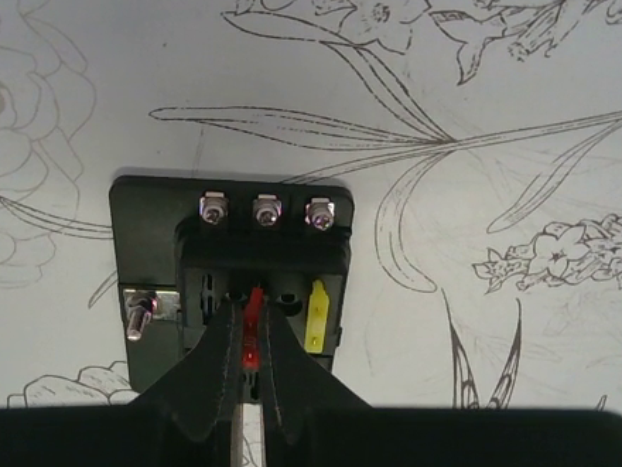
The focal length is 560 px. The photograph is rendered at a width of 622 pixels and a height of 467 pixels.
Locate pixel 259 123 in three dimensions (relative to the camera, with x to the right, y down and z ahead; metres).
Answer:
(-0.014, -0.030, 0.151)

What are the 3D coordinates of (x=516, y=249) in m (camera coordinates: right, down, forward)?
(0.063, 0.005, 0.177)

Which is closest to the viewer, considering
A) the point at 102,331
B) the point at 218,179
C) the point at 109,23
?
the point at 109,23

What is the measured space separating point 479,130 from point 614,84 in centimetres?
3.5

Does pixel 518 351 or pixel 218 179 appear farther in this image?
pixel 518 351

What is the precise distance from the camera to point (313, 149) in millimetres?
155

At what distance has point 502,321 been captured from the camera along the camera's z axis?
19.2 cm

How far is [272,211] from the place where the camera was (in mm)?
157

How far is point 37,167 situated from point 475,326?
149 millimetres

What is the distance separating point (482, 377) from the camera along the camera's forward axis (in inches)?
8.10

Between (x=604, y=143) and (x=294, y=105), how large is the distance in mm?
86

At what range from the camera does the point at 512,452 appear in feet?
0.110

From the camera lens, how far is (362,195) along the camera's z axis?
16.4cm

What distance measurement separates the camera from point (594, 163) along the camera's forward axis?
16.3cm

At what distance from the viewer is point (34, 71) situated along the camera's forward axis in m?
0.139

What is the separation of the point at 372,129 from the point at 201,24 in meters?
0.052

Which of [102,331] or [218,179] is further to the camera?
[102,331]

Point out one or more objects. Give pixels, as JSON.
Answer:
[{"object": "red fuse", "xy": [250, 338]}]
